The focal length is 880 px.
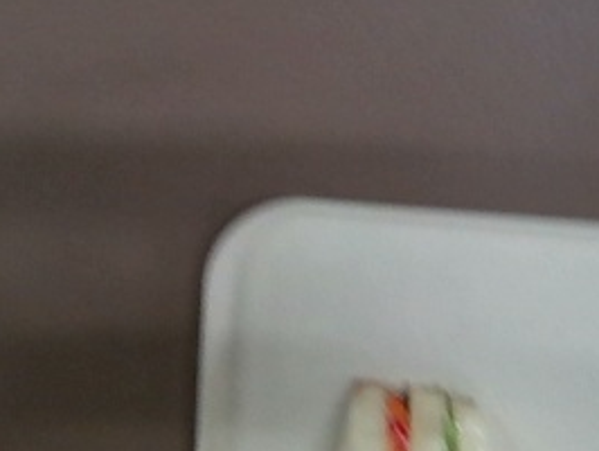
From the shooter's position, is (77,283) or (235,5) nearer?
(235,5)

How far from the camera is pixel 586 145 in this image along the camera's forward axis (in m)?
0.301

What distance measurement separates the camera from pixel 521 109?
0.300 metres

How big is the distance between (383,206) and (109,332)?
0.113 m

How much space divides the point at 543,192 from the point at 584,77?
0.041 meters

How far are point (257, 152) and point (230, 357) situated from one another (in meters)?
0.075

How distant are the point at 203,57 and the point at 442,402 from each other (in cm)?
14.9

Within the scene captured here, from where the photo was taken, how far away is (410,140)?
0.304 m

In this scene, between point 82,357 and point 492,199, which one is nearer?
point 492,199

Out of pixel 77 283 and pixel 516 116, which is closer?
pixel 516 116

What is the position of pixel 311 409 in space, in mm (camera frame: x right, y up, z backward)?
(4, -68, -323)

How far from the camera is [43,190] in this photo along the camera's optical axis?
316 millimetres

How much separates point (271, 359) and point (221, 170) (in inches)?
2.81

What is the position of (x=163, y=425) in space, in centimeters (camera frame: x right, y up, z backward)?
(-5.2, -7.6, -33.2)

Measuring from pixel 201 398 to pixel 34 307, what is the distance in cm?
7.2

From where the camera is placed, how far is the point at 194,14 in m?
0.300

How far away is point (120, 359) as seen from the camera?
1.075 feet

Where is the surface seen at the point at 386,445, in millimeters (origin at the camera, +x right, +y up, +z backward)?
(31, -79, -317)

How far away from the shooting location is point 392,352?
12.47 inches

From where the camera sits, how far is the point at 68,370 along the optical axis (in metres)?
0.330

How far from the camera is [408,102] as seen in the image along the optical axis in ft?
0.991
